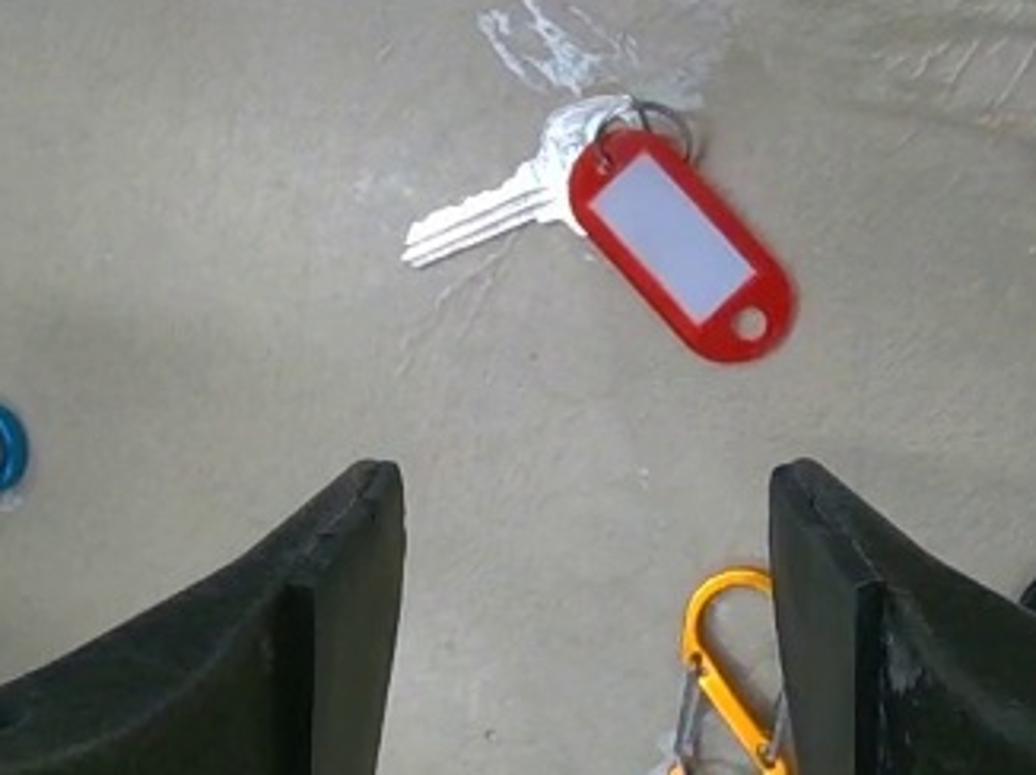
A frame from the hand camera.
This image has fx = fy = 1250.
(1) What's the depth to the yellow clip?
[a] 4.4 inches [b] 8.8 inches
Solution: b
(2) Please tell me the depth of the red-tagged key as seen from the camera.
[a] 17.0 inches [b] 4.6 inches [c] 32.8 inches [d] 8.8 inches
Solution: d
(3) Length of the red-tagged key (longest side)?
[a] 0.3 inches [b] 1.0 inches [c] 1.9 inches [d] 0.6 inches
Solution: c
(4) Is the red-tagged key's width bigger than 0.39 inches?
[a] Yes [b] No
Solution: a
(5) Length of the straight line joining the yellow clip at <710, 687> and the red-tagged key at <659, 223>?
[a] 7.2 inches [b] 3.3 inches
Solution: b
